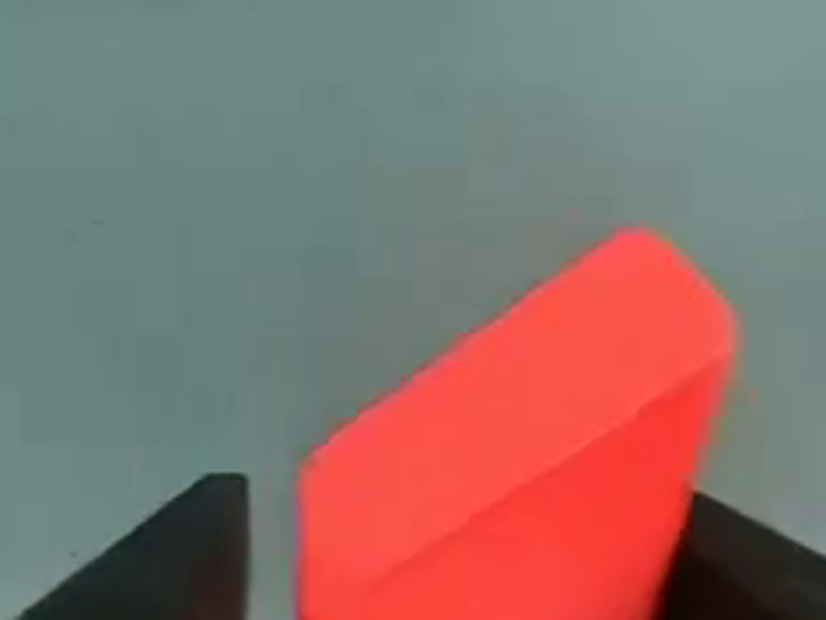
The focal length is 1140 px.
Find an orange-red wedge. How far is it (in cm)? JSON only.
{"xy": [516, 541], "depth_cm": 8.0}
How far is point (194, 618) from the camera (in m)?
0.08
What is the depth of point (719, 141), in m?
0.11
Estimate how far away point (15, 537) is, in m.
0.13
